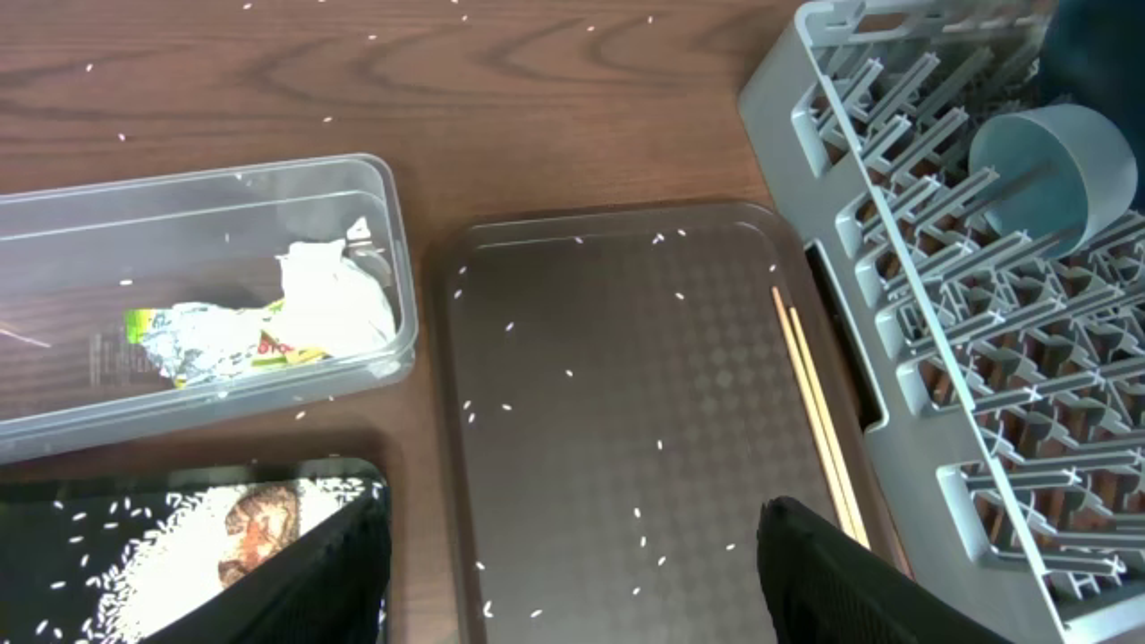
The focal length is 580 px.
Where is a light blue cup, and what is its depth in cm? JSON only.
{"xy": [1056, 170], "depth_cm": 41.6}
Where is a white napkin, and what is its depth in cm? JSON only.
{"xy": [331, 294], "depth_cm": 39.1}
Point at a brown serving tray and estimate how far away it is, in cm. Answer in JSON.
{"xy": [625, 358], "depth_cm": 43.3}
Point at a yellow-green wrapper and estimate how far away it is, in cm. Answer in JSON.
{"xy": [197, 340], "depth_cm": 35.2}
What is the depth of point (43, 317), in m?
0.387
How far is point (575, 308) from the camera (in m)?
0.441
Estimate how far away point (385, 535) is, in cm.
9.8
